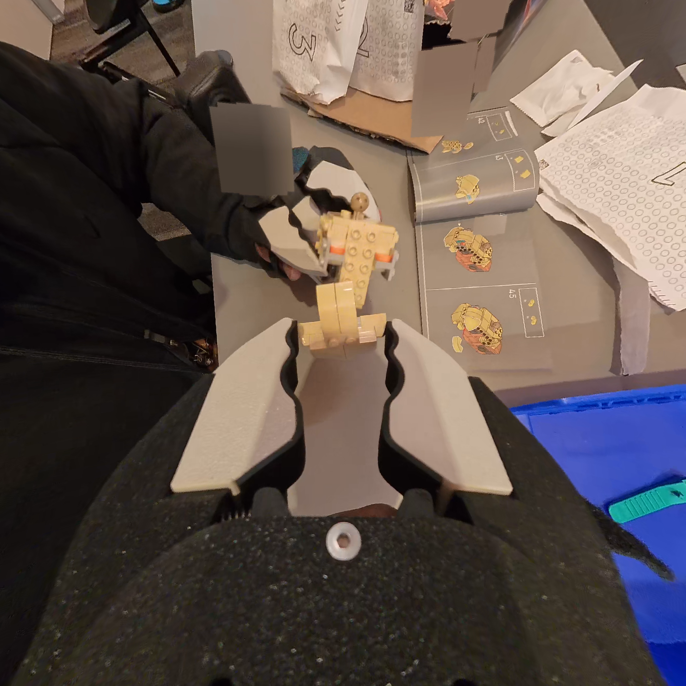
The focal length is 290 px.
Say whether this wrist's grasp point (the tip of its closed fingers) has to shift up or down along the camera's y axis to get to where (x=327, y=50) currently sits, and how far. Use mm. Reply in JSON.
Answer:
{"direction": "up", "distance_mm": 362}

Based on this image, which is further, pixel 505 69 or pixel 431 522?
pixel 505 69

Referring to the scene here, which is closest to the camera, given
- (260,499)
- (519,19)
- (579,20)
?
(260,499)

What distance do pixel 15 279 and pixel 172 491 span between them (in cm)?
27.8

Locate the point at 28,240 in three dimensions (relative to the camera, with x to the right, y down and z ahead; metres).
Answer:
(-0.255, -0.083, 0.234)

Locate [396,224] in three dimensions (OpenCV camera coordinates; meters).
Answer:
(0.066, -0.148, 0.358)

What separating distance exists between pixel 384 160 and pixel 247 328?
0.933ft

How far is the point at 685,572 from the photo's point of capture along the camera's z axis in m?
0.237

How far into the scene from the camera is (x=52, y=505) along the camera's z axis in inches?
8.04

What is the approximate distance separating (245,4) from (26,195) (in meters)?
0.541

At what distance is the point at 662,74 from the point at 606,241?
24.6 centimetres

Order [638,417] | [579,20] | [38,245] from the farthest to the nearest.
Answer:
1. [579,20]
2. [638,417]
3. [38,245]

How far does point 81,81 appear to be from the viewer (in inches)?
12.58

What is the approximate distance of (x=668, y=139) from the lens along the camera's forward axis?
0.292 m

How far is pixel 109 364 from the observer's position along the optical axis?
25.9 cm

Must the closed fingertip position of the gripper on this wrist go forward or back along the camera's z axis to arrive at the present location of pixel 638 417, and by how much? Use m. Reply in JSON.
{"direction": "forward", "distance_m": 0.123}

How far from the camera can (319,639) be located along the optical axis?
4.0 centimetres

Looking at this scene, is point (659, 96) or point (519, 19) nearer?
point (659, 96)

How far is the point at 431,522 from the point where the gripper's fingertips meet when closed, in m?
0.102

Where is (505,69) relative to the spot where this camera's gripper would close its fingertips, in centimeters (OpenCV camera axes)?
(21.7, -35.5, 24.0)

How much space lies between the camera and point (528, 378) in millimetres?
293

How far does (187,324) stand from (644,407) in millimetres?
481

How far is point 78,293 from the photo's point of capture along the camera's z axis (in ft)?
0.830

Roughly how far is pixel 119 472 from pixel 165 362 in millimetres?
280

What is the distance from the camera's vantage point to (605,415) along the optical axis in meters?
0.272

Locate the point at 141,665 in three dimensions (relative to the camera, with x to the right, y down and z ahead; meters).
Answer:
(-0.026, 0.042, 0.037)

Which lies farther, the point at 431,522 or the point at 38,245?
the point at 38,245
